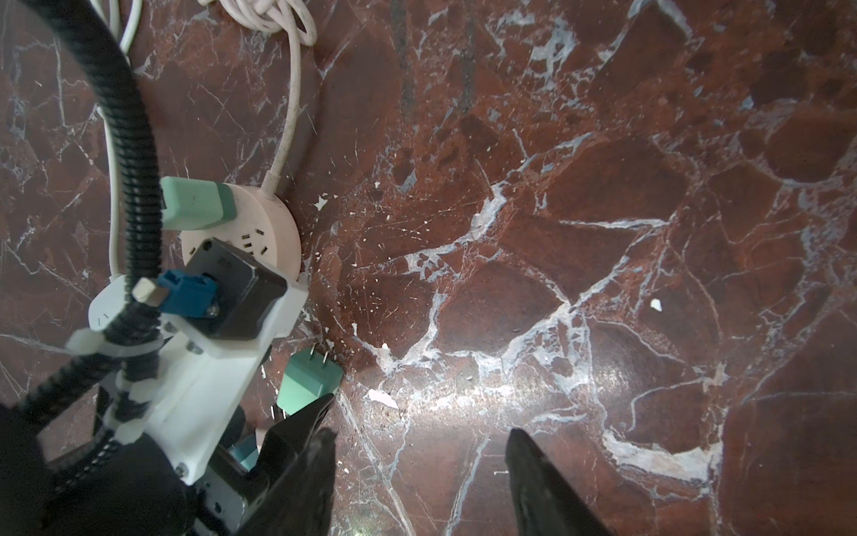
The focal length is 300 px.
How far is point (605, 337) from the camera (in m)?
0.194
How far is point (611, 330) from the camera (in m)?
0.193
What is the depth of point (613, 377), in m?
0.196
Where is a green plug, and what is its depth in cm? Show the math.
Position in the image: (197, 203)
Edges: (198, 180), (198, 229)
Size in the image = 229 − 180 = 49 px
Real size ≈ 3.2 cm
Distance from the camera = focal length × real size ÷ size in the image = 300 × 3.2 ÷ 49 = 19.6 cm
